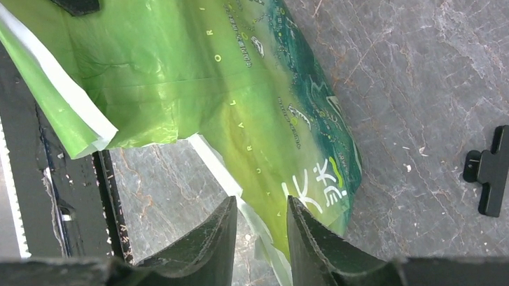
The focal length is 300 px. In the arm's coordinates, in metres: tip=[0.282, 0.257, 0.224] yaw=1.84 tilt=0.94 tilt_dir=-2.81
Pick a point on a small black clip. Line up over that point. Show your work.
Small black clip: pixel (486, 163)
Going straight down, the gripper lands at: (265, 201)
Gap right in the image ~ 0.223 m
Gap up in the image ~ 0.030 m
Image right, in the arm's axes = (cos(yaw), sin(yaw)) = (cos(1.84), sin(1.84)) = (-0.266, 0.964)
Image up, in the arm's axes = (-sin(yaw), cos(yaw)) = (-0.964, -0.266)
Move = gap right * image right + gap up * image up = 0.223 * (-0.266, 0.964) + 0.030 * (-0.964, -0.266) = (-0.088, 0.207) m
Goal = tip + move = (0.282, 0.257) + (-0.088, 0.207) = (0.194, 0.464) m
Distance to move = sqrt((-0.088)**2 + 0.207**2) = 0.225 m
Lined up before the move (within 0.02 m)? 0.225 >= 0.02, so no
